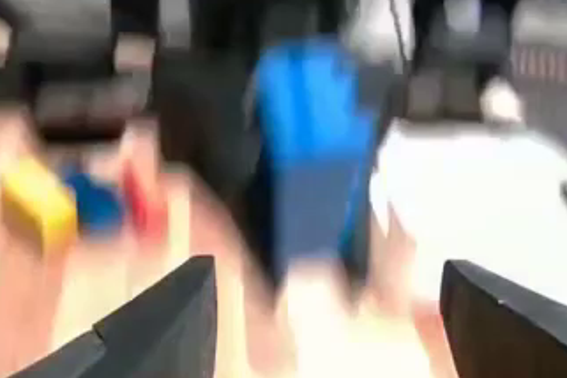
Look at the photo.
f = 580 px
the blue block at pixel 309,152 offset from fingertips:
Left: 4 millimetres, up: 16 millimetres, forward: 31 millimetres
